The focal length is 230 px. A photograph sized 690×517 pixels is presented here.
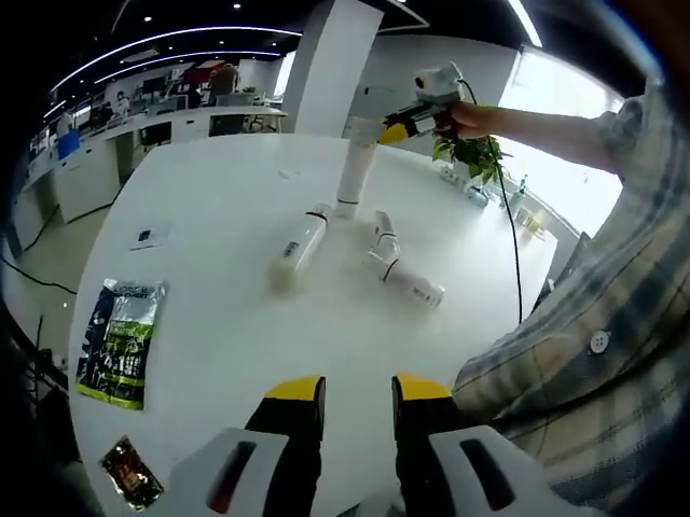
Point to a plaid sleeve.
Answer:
(644, 131)

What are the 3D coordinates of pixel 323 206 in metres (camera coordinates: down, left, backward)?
(-0.106, 0.050, -0.352)

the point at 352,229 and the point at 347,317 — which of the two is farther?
the point at 352,229

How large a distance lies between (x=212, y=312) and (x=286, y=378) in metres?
0.104

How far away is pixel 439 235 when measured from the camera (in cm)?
47.6

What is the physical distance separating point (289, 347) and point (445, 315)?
210mm

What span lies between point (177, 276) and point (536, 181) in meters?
2.541

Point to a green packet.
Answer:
[121, 343]

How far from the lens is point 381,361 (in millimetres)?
220

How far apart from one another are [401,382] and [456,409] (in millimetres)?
31

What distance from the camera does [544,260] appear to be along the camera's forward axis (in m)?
0.673

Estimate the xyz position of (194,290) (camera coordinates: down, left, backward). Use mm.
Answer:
(20, 183, -213)

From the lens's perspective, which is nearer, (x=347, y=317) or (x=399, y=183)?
(x=347, y=317)

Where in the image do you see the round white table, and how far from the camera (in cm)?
(216, 205), 34.4 cm

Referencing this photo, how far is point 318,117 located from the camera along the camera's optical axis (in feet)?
7.274

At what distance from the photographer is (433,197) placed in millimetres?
683

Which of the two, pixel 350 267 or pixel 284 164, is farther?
pixel 284 164

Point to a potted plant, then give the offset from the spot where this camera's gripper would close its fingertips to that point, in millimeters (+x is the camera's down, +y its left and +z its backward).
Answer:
[475,156], offset (-586, -562, -721)

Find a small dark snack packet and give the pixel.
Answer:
(130, 474)

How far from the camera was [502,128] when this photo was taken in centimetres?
27.1

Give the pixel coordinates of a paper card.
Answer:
(150, 234)

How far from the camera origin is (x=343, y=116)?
236.2cm

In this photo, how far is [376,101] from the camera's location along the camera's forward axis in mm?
2590
